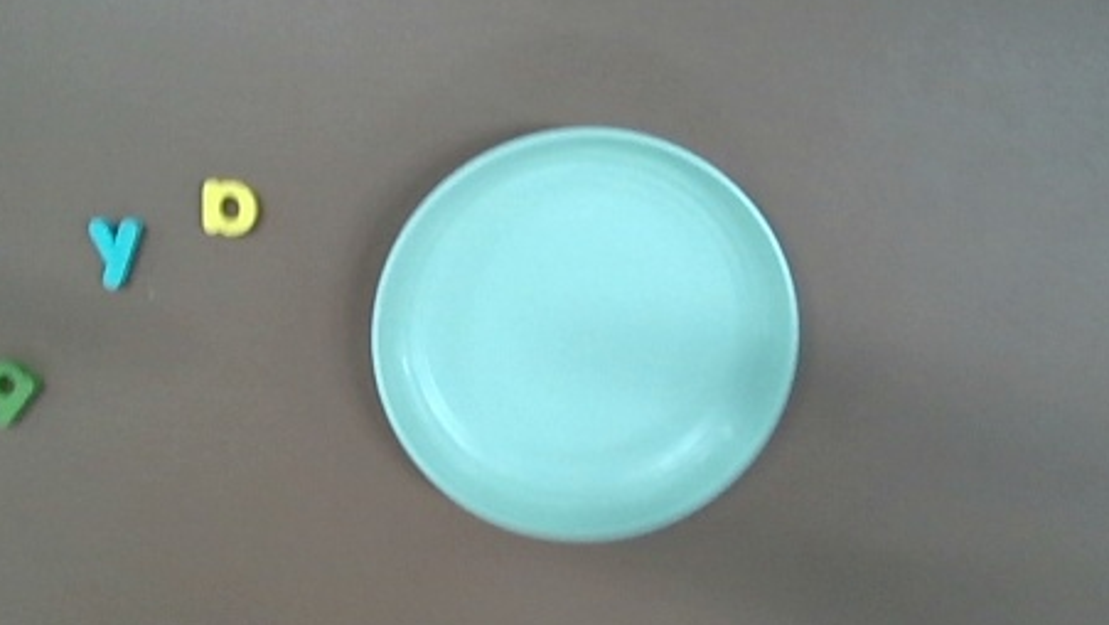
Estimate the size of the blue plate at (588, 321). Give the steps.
Real size ≈ 19.7 cm
Edges: (374, 334), (797, 334)
Size in the image = 797 − 374 = 423 px
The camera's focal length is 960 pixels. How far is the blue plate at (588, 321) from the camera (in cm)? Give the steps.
Distance from the camera = focal length × real size / size in the image = 960 × 19.7 / 423 = 44.7 cm
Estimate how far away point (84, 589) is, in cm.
51.7
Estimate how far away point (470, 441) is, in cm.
47.7
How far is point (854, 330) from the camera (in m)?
0.466
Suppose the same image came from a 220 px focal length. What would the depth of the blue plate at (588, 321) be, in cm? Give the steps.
Distance from the camera = focal length × real size / size in the image = 220 × 19.7 / 423 = 10.2 cm
